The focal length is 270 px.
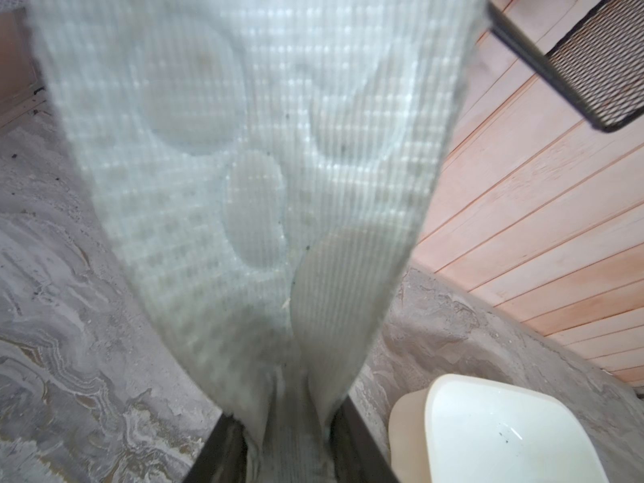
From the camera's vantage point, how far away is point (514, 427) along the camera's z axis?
0.353m

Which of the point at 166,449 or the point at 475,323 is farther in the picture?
the point at 475,323

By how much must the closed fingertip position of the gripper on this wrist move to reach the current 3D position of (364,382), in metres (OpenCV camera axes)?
(0.055, 0.092, 0.207)

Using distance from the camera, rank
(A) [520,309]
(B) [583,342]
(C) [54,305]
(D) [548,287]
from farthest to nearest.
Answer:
(B) [583,342], (A) [520,309], (D) [548,287], (C) [54,305]

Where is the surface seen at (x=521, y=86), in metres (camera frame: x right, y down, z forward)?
(0.192, -0.142, 0.293)

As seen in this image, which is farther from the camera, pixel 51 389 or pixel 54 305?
pixel 54 305

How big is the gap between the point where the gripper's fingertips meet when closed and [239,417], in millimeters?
26

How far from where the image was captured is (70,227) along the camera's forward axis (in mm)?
224

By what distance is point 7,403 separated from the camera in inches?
6.20

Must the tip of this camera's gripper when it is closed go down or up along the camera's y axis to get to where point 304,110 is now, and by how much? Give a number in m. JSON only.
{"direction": "up", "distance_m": 0.077}

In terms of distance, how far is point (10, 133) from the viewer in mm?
235

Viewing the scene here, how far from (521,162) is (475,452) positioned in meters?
0.315

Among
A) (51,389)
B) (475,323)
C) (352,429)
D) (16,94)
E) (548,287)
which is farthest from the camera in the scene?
(548,287)

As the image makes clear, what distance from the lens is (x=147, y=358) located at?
0.210 metres

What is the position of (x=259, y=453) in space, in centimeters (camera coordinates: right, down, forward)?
(-1.8, 5.5, 7.2)

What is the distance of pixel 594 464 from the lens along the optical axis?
313 millimetres

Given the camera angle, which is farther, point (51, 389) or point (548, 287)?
point (548, 287)

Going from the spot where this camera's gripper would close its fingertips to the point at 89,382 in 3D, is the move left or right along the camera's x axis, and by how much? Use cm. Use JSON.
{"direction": "left", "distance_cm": 16.6}

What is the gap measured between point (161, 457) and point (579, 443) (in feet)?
1.370

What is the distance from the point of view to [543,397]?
32.0 centimetres

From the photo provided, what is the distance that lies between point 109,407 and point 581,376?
0.703m

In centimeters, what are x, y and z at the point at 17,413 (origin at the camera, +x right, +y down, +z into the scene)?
(-20.7, 11.0, 15.8)

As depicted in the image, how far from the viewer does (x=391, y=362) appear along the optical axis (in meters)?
0.331

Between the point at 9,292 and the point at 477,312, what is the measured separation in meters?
0.563

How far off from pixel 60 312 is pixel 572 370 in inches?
28.86

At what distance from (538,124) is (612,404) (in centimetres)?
51.5

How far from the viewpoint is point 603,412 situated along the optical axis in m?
0.502
